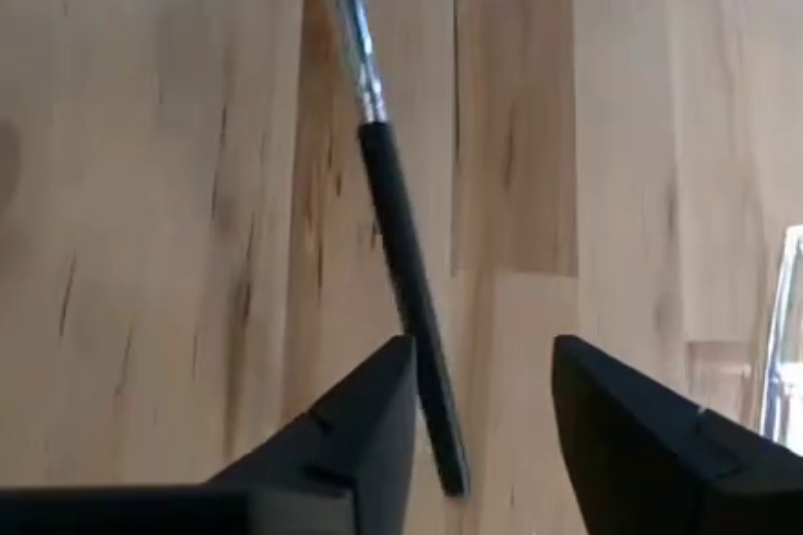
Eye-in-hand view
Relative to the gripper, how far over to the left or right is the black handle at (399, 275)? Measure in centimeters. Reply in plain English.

To line the gripper up with the black handle at (399, 275), it needs to move 1.9 cm to the left.

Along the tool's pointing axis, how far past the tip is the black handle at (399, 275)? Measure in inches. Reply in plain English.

Depth-wise, along the approach, the black handle at (399, 275) lies in front of the fingers by 0.9 in.

